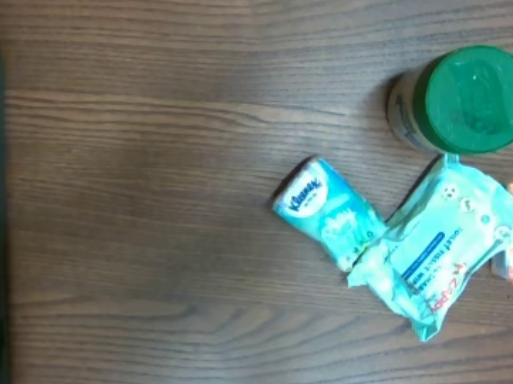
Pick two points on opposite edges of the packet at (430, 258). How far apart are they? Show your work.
Physical size: about 12.1 cm
Opposite edges: (391, 307), (494, 180)
Apparent size = sqrt((494 - 391)^2 + (307 - 180)^2) = 164 px
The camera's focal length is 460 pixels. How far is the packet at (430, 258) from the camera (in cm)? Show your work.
Depth = focal length * physical size / apparent size = 460 * 12.1 / 164 = 33.9 cm
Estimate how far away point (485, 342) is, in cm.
36.4
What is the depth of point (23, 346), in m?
0.377
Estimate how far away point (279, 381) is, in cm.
37.2
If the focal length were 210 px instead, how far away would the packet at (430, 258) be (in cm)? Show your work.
Depth = focal length * physical size / apparent size = 210 * 12.1 / 164 = 15.5 cm
